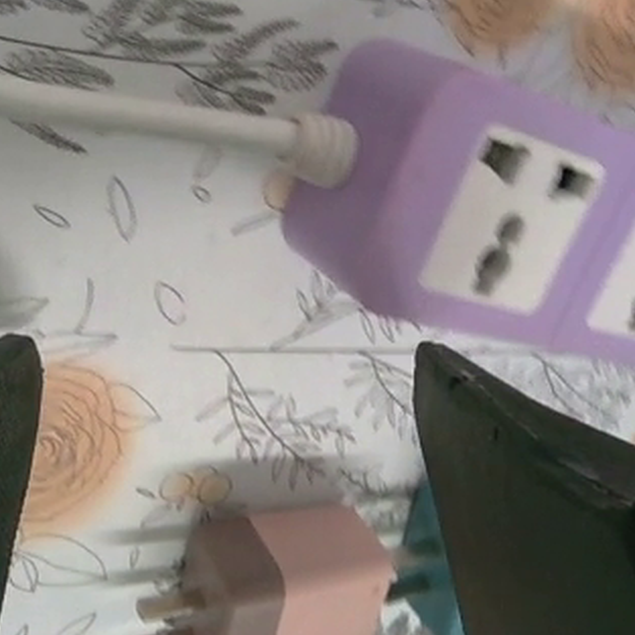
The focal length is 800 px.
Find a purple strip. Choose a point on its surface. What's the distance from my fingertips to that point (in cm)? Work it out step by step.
Where the fingertips would meet: at (224, 355), depth ~ 14.9 cm
Purple strip: at (591, 236), depth ~ 16.5 cm
Ahead = object depth - fingertip depth = 16.5 - 14.9 = 1.6 cm
Right of the fingertips ~ 7.7 cm
Down from the fingertips ~ -2.3 cm
Straight-line distance = sqrt(ahead**2 + right**2 + down**2) = sqrt(1.6**2 + 7.7**2 + (-2.3)**2) = 8.2 cm
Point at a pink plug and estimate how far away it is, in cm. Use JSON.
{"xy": [274, 599], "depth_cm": 17.9}
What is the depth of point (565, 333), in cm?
17.4
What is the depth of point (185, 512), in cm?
19.5
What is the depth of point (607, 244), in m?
0.168
